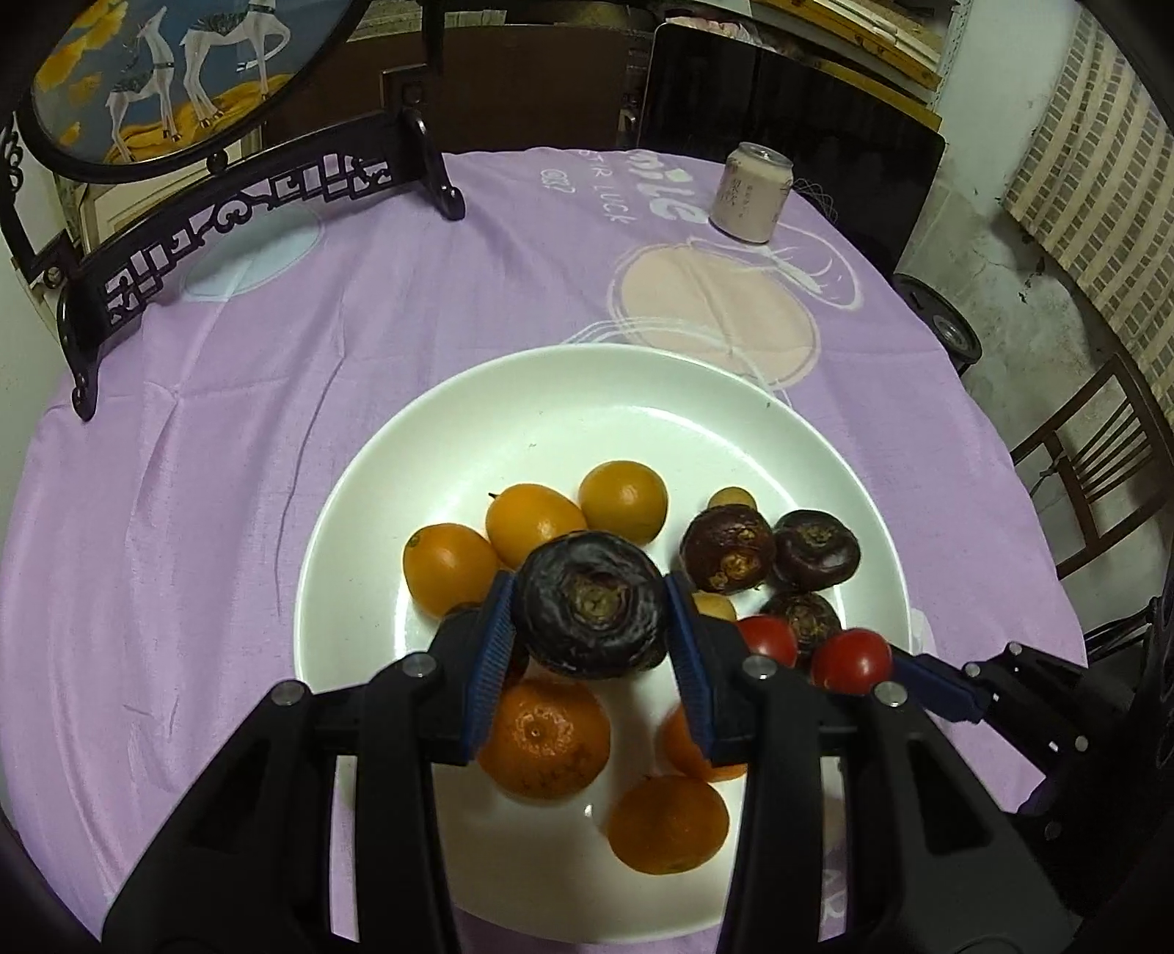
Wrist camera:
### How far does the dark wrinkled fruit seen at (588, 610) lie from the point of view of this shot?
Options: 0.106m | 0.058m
0.106m

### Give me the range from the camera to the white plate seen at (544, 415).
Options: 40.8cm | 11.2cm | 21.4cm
21.4cm

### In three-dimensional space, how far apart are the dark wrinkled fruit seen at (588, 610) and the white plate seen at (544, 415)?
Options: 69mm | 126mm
126mm

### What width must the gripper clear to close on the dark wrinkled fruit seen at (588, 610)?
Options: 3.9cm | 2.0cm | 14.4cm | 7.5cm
3.9cm

